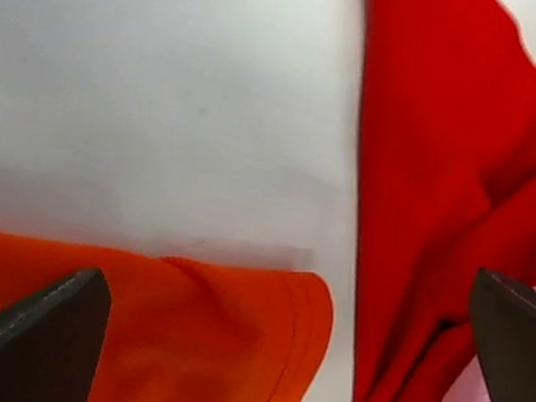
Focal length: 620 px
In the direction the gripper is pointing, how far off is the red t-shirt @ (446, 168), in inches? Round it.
3 inches

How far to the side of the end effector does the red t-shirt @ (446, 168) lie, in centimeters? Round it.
6 centimeters to the right

